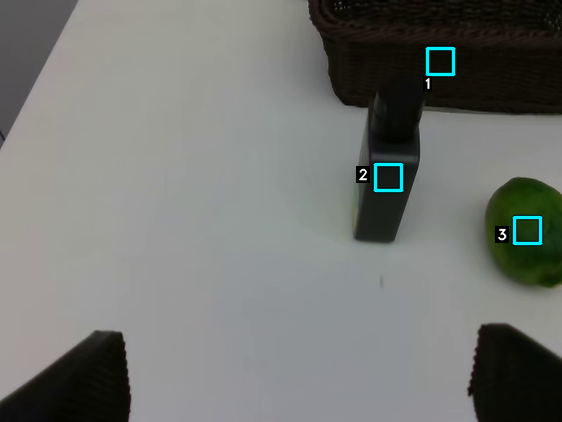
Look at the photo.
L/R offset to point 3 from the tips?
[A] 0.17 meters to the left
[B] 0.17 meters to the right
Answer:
B
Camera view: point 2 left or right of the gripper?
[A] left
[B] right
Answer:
B
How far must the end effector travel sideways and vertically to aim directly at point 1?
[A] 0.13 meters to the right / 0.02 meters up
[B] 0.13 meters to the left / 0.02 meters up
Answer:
A
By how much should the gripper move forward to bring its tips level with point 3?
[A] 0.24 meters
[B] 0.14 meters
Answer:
A
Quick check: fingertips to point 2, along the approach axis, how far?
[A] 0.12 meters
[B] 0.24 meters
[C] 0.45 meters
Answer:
B
